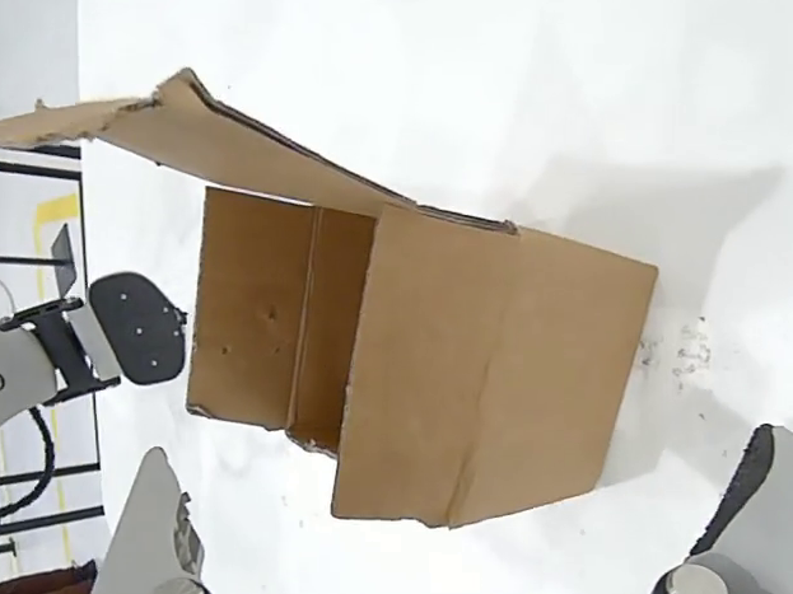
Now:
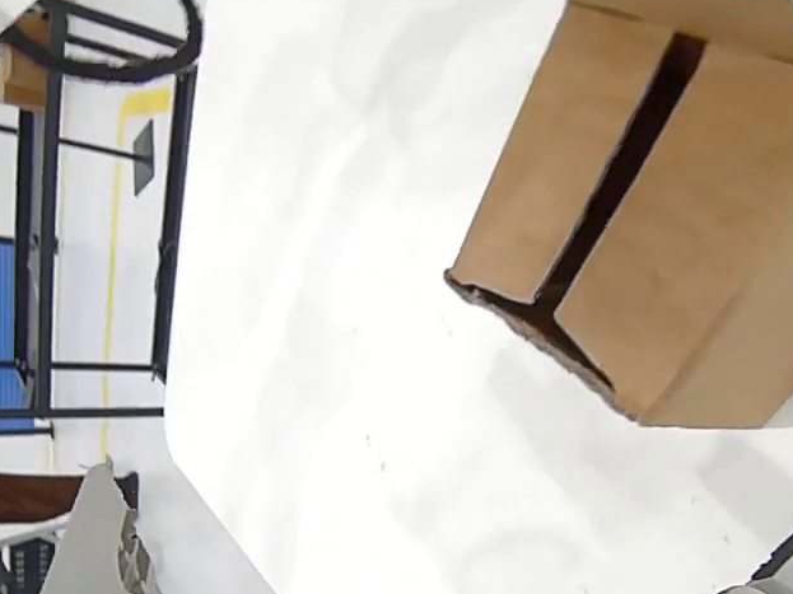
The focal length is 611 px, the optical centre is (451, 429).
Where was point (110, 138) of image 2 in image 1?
[27, 247]
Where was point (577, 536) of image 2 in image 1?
[468, 558]
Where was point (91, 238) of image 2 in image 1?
hidden
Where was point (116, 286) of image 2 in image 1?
hidden
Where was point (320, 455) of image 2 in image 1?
[244, 527]
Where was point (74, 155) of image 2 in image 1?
out of view
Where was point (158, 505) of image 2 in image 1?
out of view
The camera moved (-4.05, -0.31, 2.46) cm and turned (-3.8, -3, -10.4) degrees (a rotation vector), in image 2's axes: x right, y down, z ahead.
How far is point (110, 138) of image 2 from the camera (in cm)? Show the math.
Match in image 1: (27, 247)
Lens distortion: too large to triangulate
Estimated depth ≈ 265.1 cm
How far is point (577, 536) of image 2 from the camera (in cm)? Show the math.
Match in image 1: (468, 558)
Lens distortion: small
With the camera's turn undone = (468, 558) rotated by (3.8, 3, 10.4) degrees = (480, 520)
Shift in x = 480 − 577 = -97 px
Pixels from centre = 480 − 451 = 29 px
Depth = (focal length × move right − pixels from centre × move ahead) ÷ shift = (611 × (-4.05) − 29 × 2.46) ÷ (-97) = (-2474.55 − 71.34) ÷ (-97) = -2545.89 ÷ (-97) = 26.2 cm
